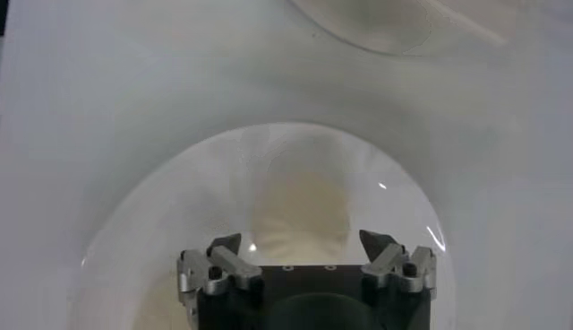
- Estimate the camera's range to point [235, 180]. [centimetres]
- approx. 22.8cm
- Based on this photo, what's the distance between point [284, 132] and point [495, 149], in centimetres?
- approx. 24.4cm
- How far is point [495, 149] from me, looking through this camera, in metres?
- approx. 0.315m
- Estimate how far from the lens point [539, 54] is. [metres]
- approx. 0.328m
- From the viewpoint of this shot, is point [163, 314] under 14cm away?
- nope
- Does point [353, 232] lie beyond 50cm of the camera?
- nope
